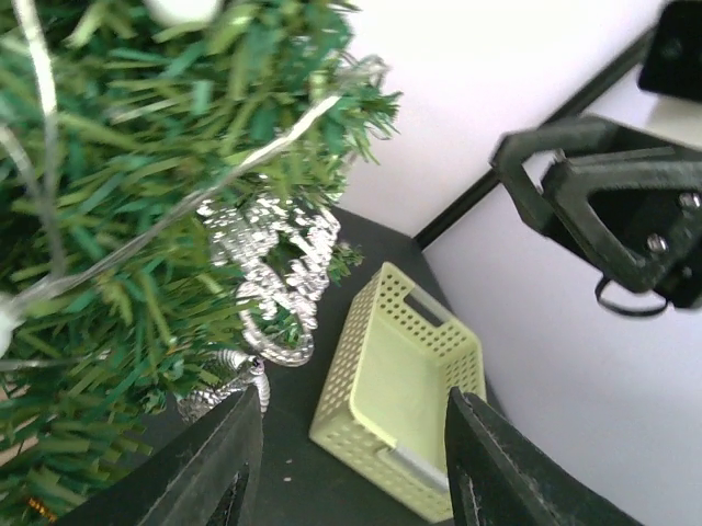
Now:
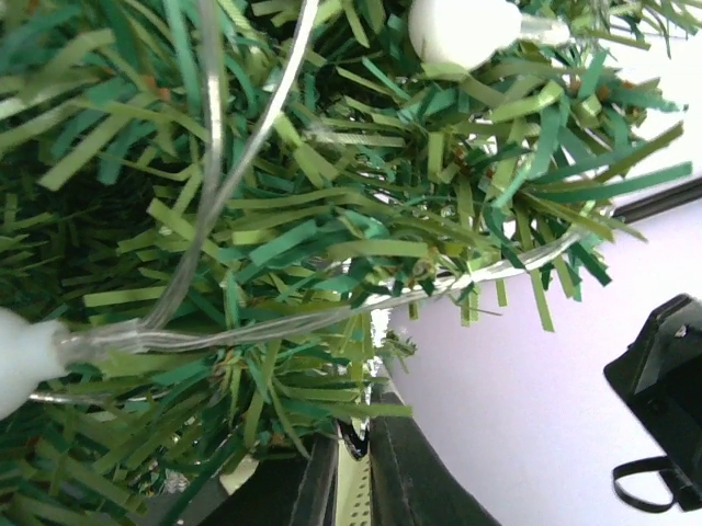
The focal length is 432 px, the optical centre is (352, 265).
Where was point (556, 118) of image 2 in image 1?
[258, 31]
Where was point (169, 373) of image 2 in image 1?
[75, 301]
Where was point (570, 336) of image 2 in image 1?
hidden
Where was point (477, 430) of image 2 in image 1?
[549, 324]
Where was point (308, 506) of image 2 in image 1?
on the gripper
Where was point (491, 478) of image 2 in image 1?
[577, 363]
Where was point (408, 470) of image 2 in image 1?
on the gripper
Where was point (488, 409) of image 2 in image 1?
[553, 301]
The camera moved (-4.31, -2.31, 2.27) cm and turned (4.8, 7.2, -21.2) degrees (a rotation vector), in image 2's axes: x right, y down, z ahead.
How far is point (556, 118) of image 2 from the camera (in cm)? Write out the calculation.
Match in image 1: (258, 31)
Lens distortion: small
Corrected for the turn = (258, 31) rotated by (-4.8, -7.2, 21.2) degrees = (290, 43)
Shift in x = 290 - 556 = -266 px
Pixels from centre = 290 - 352 = -62 px
Depth = (focal length * move right - pixels from centre * move ahead) / shift = (432 * (-4.31) - (-62) * 2.27) / (-266) = (-1861.92 - (-140.74)) / (-266) = -1721.18 / (-266) = 6.5 cm
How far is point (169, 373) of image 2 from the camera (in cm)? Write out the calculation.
Match in image 1: (75, 301)
Lens distortion: small
Corrected for the turn = (75, 301) rotated by (-4.8, -7.2, 21.2) degrees = (-8, 218)
Shift in x = -8 - 169 = -177 px
Pixels from centre = -8 - 352 = -360 px
Depth = (focal length * move right - pixels from centre * move ahead) / shift = (432 * (-4.31) - (-360) * 2.27) / (-177) = (-1861.92 - (-817.2)) / (-177) = -1044.72 / (-177) = 5.9 cm
